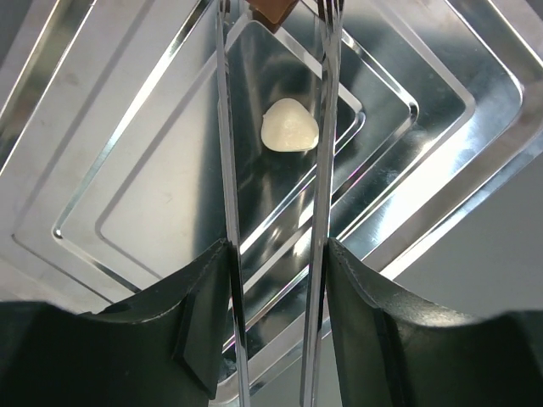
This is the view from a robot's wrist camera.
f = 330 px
Input: How far does the camera sit from the spot at (433, 169) in cm?
Output: 20.0
Input: i need the depth for the cream-white chocolate
Answer in cm.
Output: 18.7
Input: How far off is the spot at (514, 234) from the spot at (254, 285) in cm?
Output: 17.7
